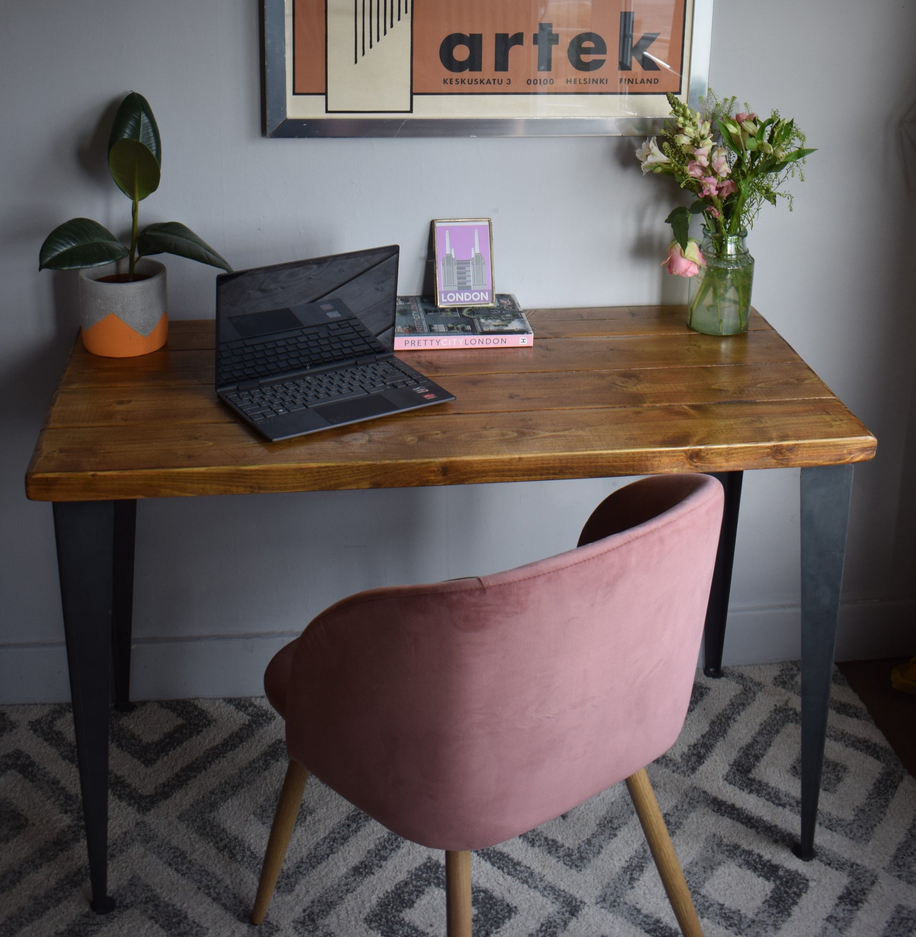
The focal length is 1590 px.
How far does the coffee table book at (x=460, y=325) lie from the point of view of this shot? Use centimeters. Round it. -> 255 cm
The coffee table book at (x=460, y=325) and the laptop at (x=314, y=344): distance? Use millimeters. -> 265 mm
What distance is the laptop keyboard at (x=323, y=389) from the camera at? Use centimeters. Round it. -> 235 cm
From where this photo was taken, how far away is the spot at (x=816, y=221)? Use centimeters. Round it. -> 269 cm
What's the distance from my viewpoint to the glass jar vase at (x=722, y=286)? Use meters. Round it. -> 2.56 m
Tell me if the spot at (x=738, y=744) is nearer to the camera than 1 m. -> no
